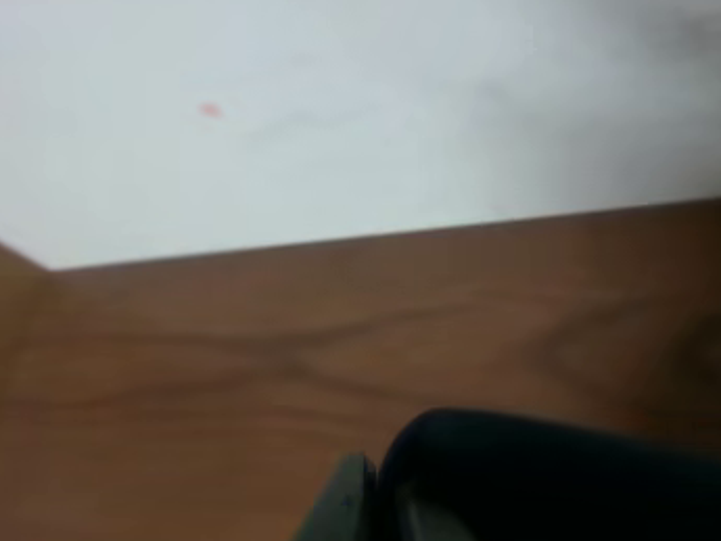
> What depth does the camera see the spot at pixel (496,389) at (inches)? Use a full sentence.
The spot at pixel (496,389) sits 17.3 in from the camera.
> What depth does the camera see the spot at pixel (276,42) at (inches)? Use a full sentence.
The spot at pixel (276,42) sits 14.7 in from the camera.
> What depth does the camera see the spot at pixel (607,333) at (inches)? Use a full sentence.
The spot at pixel (607,333) sits 16.6 in from the camera.
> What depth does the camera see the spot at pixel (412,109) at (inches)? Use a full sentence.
The spot at pixel (412,109) sits 15.9 in from the camera.
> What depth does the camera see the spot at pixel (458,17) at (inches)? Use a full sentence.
The spot at pixel (458,17) sits 13.2 in from the camera.
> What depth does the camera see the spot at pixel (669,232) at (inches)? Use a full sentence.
The spot at pixel (669,232) sits 17.0 in from the camera.
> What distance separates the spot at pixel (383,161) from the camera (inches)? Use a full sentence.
Along the camera's viewing axis, the spot at pixel (383,161) is 17.9 in out.
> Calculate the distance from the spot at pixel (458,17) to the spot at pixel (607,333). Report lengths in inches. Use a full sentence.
A string stretched from the spot at pixel (458,17) to the spot at pixel (607,333) would measure 8.5 in.
